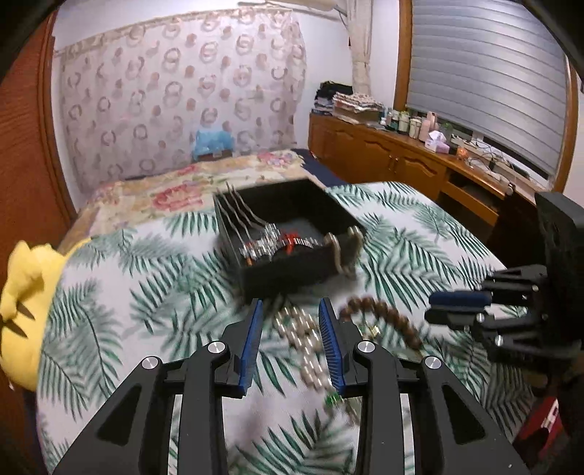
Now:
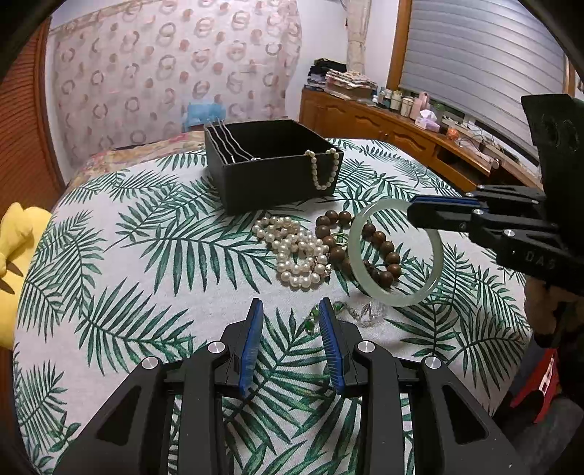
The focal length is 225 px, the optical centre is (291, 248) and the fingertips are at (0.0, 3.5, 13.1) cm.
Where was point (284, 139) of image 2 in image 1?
[300, 198]
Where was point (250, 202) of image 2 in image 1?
[269, 287]
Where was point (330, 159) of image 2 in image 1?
[354, 239]
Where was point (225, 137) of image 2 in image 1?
[237, 205]
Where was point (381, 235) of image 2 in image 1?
[404, 321]
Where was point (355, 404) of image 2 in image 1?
out of view
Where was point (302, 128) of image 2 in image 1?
[320, 189]
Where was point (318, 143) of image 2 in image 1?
[338, 211]
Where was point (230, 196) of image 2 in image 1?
[248, 287]
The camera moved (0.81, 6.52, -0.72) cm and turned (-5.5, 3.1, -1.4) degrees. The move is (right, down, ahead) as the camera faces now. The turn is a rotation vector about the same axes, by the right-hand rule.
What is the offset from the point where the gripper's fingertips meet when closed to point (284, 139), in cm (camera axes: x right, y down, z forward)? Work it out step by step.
In image 1: (300, 198)
Lens distortion: too large to triangulate
Estimated depth ≈ 30.2 cm
Right of the camera ≈ -1.0 cm
Down from the camera ≈ -15.9 cm
From the fingertips = (right, down, depth) - fingertips = (-1.0, -15.9, 30.2) - (0.0, 3.5, 13.1) = (-1.0, -19.4, 17.1) cm
Between the fingers? no
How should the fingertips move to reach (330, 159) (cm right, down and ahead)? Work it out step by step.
In image 1: (354, 239)
Lens distortion: too large to triangulate
Estimated depth ≈ 21.4 cm
Right of the camera ≈ 4.0 cm
Down from the camera ≈ -9.1 cm
From the fingertips = (right, down, depth) - fingertips = (4.0, -9.1, 21.4) - (0.0, 3.5, 13.1) = (4.0, -12.6, 8.3) cm
Between the fingers? no
